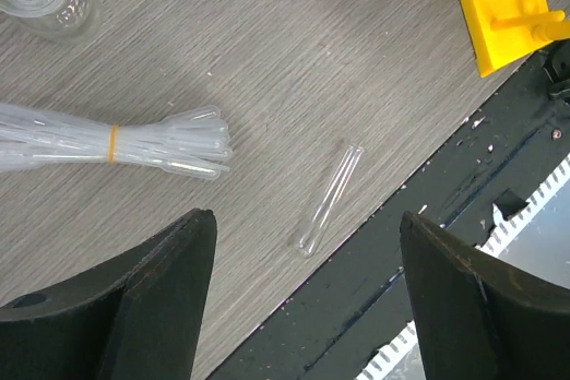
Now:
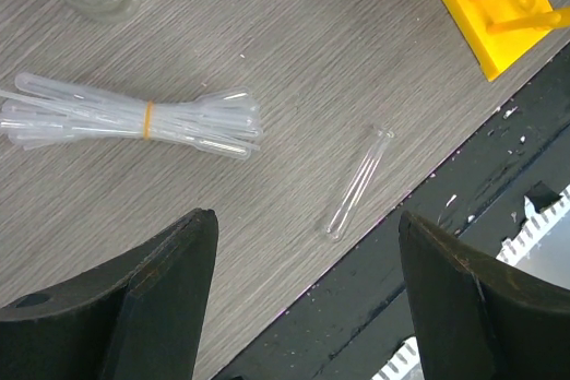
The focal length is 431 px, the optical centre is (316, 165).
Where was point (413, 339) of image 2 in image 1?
[387, 346]
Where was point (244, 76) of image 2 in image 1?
[212, 95]
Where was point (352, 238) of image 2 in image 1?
[324, 252]
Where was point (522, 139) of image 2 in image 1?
[490, 148]
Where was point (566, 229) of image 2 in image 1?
[533, 234]
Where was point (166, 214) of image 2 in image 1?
[135, 236]
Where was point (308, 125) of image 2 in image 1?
[278, 141]
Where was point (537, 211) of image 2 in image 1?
[505, 218]
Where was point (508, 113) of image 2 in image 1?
[476, 123]
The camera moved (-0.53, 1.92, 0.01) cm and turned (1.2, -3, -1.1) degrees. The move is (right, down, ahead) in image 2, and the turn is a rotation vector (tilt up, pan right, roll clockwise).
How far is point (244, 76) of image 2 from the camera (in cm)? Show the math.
Match in image 1: (212, 95)
Lens distortion: small
With the camera's turn undone = (212, 95) rotated by (-1.2, 3, 1.1) degrees = (237, 103)
Shift in y = 103 - 76 = 27 px
Pixels from centre = 103 - 165 = -62 px
Depth = (focal length * move down - pixels from centre * move ahead) / shift = (431 * 1.92 - (-62) * 0.01) / 27 = (827.52 - (-0.62)) / 27 = 828.14 / 27 = 30.7 cm
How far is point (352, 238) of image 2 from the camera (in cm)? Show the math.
Match in image 1: (324, 252)
Lens distortion: small
With the camera's turn undone = (324, 252) rotated by (-1.2, 3, 1.1) degrees = (345, 262)
Shift in y = 262 - 238 = 24 px
Pixels from centre = 262 - 165 = 97 px
Depth = (focal length * move down - pixels from centre * move ahead) / shift = (431 * 1.92 - 97 * 0.01) / 24 = (827.52 - 0.97) / 24 = 826.55 / 24 = 34.4 cm
